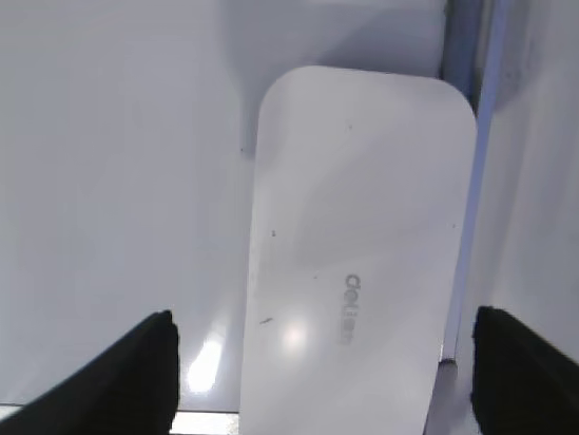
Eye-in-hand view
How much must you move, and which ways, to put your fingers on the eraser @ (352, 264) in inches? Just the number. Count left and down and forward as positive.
[-0.4, 0.0, 1.5]
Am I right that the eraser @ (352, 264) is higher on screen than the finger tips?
yes
